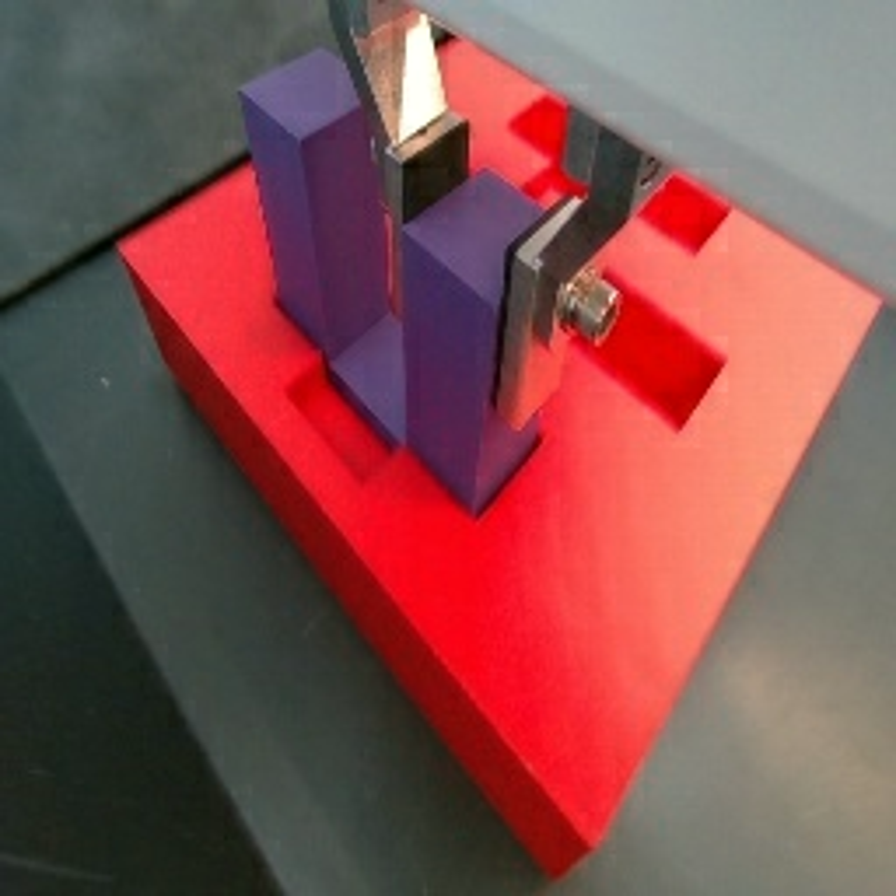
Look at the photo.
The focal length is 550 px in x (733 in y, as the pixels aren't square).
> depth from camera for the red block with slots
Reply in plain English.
5.8 inches, roughly.
